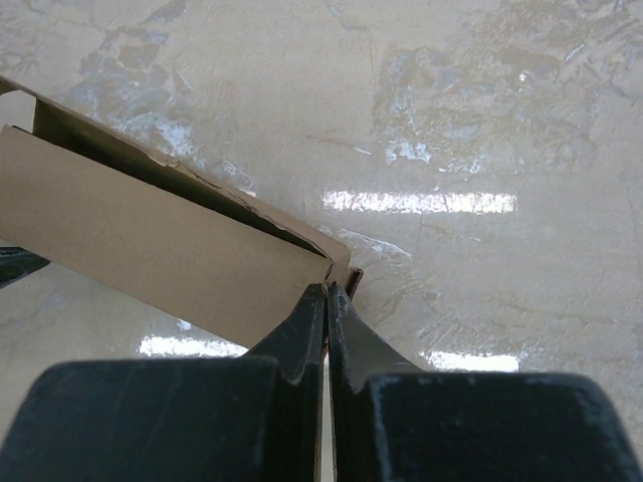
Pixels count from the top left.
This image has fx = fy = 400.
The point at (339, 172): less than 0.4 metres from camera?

yes

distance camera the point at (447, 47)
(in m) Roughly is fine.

The point at (447, 47) sits about 0.26 metres away.

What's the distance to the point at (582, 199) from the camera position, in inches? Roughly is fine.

I'd estimate 10 inches.

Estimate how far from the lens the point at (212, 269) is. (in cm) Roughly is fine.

Roughly 17 centimetres.

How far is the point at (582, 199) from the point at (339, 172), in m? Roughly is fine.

They're about 0.16 metres apart.

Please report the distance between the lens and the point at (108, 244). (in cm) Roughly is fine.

17 centimetres.

